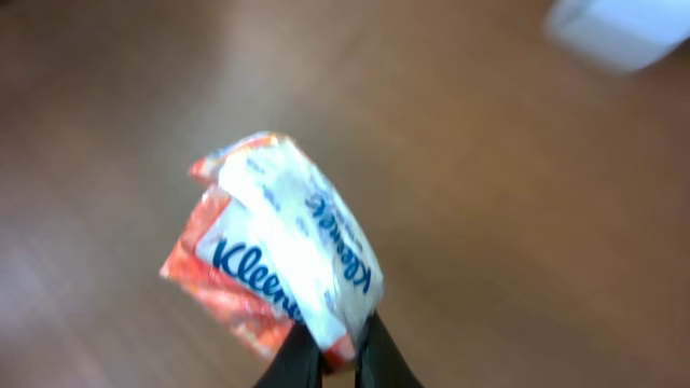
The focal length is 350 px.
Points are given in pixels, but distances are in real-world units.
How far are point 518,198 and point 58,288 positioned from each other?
309 mm

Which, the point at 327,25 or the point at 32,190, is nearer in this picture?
the point at 32,190

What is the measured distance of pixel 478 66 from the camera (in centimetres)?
28.3

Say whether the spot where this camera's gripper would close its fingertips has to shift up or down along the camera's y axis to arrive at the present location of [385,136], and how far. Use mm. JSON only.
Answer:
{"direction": "up", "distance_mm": 77}

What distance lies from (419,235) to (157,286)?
0.172 meters

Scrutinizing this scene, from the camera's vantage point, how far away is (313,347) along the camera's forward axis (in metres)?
0.070

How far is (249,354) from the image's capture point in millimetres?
207

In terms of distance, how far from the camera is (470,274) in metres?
0.226

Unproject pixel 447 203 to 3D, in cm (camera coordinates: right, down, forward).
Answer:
(7.3, 0.7, 24.2)

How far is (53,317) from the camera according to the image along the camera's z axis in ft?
0.697

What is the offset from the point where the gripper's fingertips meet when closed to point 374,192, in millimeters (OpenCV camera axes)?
(23, -35, 149)

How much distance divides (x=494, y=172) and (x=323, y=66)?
15.5 cm

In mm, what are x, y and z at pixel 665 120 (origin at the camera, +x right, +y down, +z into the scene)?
(251, -56, 268)

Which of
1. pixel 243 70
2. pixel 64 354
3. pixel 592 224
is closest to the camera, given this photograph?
pixel 64 354

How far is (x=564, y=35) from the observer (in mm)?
295

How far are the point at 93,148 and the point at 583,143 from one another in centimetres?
36.3

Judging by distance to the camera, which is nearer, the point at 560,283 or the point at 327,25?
the point at 560,283

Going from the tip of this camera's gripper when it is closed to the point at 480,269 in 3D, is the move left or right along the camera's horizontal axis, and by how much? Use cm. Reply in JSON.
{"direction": "right", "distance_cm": 9.0}

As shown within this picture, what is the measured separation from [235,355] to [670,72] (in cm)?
39.1

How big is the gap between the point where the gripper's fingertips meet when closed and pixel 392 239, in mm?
142

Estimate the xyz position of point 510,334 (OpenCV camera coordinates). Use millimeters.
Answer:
(104, 87, 213)

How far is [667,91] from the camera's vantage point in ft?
0.908

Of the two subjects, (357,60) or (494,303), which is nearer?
(494,303)

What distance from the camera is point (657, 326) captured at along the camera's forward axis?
0.713 ft

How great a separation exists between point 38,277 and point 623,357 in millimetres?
368

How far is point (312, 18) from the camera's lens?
297 millimetres

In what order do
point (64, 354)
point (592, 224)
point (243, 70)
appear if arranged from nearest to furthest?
point (64, 354) < point (592, 224) < point (243, 70)
